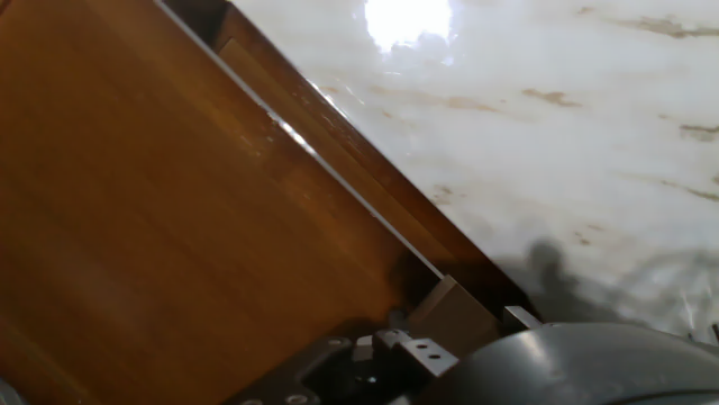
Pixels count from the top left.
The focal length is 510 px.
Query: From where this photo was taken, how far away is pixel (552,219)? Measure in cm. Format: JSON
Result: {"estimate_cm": 50.5}
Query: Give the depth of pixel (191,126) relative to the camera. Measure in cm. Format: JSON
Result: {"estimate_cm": 21.2}
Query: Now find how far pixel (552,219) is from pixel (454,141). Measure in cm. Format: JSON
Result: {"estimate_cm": 12.5}
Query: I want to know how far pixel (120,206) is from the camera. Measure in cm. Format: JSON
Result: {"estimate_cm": 21.9}
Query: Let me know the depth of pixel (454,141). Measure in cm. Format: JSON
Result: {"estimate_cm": 49.6}
